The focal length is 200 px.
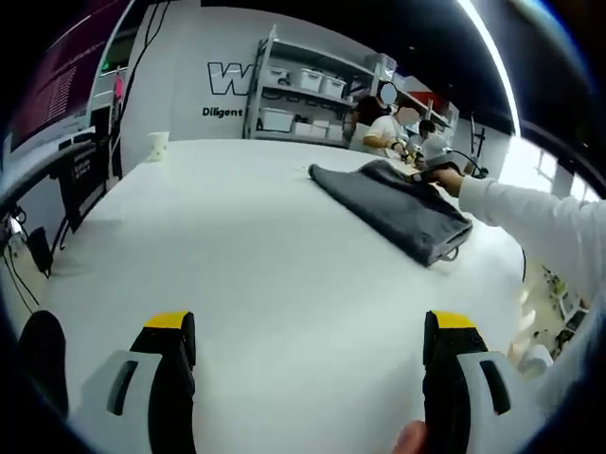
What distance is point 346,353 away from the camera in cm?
11.9

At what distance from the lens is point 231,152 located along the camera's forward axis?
2.029ft

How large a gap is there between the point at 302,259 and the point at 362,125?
6.451ft

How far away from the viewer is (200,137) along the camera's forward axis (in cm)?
212.4

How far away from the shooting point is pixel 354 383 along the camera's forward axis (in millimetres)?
97

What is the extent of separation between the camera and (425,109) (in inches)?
112.57

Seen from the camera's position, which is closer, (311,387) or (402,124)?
(311,387)

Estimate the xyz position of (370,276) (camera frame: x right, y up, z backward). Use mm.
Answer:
(66, -52, -198)

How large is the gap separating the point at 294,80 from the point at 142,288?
7.963 ft

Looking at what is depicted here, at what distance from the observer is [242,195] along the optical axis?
0.32m

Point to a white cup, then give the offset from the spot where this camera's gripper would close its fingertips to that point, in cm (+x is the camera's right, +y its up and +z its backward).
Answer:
(158,146), offset (-41.8, 28.0, -29.4)

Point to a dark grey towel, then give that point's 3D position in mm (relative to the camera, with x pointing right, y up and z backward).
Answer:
(394, 202), at (186, 52, -398)

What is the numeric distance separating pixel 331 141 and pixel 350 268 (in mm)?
2694

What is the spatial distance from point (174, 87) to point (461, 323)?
2.83 meters

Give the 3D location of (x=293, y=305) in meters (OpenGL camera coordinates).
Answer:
(-0.011, -0.062, -0.151)

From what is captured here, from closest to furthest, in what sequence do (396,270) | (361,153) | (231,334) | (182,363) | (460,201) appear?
1. (182,363)
2. (231,334)
3. (396,270)
4. (460,201)
5. (361,153)

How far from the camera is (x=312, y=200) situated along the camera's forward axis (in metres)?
0.35

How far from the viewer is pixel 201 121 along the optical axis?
202.0 centimetres

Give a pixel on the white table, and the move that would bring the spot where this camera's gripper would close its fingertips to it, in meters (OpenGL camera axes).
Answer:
(237,246), offset (-0.071, 0.030, -0.079)

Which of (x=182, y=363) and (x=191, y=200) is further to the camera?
(x=191, y=200)
